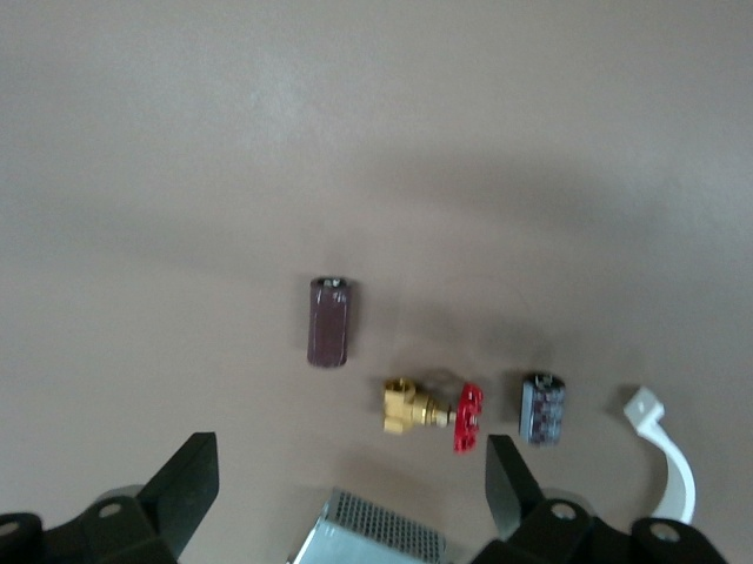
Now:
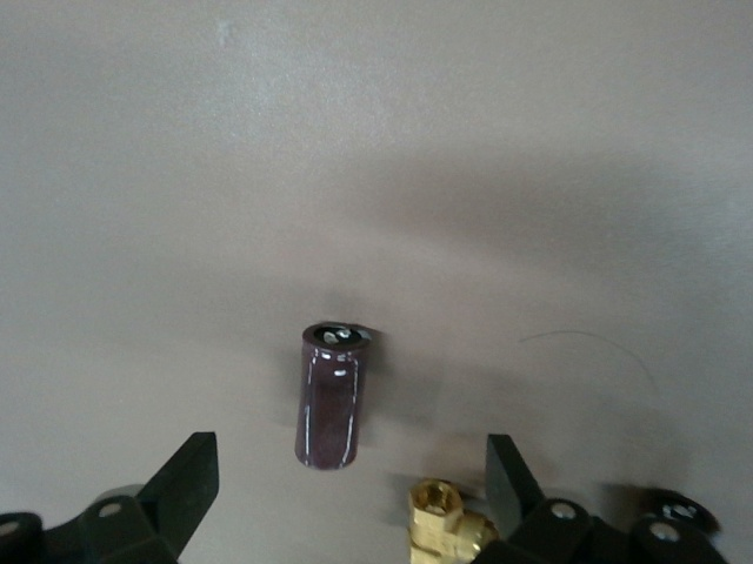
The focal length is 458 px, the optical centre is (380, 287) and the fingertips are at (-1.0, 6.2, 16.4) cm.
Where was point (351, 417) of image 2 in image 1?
[343, 334]
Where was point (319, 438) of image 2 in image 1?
[322, 348]
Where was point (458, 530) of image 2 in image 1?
[413, 402]
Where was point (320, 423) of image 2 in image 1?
[323, 338]
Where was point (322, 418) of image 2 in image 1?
[324, 335]
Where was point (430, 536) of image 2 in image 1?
[395, 408]
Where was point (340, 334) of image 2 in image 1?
[334, 282]
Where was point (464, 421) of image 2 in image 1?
[414, 336]
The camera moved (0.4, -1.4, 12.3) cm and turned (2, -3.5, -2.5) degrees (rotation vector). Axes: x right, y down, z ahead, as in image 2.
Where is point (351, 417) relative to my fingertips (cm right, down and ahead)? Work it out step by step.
In image 1: (343, 334)
Lens distortion: small
With the camera's turn undone = (343, 334) rotated by (-2, 3.5, 2.5) degrees = (369, 349)
Parallax in y = 349 - 417 = -68 px
Pixels from centre = 349 - 287 = 62 px
Depth = (focal length * move down - pixels from centre * move ahead) / parallax = (458 * (-1.4) - 62 * 12.3) / (-68) = (-641.2 - 762.6) / (-68) = -1403.8 / (-68) = 20.6 cm
Right of the camera = (x - centre x) * depth / focal length = (351 - 380) * 20.6 / 458 = -1.3 cm
Down from the camera = (y - centre y) * depth / focal length = (417 - 287) * 20.6 / 458 = 5.8 cm
From the fingertips = (right, down, depth) - fingertips = (-1.3, 5.8, 20.6) - (-1.0, 6.2, 16.4) = (-0.3, -0.4, 4.2) cm
Between the fingers? no
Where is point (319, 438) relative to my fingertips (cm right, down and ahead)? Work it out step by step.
In image 1: (322, 348)
Lens distortion: small
With the camera's turn undone = (322, 348) rotated by (-2, 3.5, 2.5) degrees = (347, 362)
Parallax in y = 362 - 438 = -76 px
Pixels from centre = 362 - 287 = 75 px
Depth = (focal length * move down - pixels from centre * move ahead) / parallax = (458 * (-1.4) - 75 * 12.3) / (-76) = (-641.2 - 922.5) / (-76) = -1563.7 / (-76) = 20.6 cm
Right of the camera = (x - centre x) * depth / focal length = (319 - 380) * 20.6 / 458 = -2.7 cm
Down from the camera = (y - centre y) * depth / focal length = (438 - 287) * 20.6 / 458 = 6.8 cm
From the fingertips = (right, down, depth) - fingertips = (-2.7, 6.8, 20.6) - (-1.0, 6.2, 16.4) = (-1.7, 0.6, 4.2) cm
Between the fingers? no
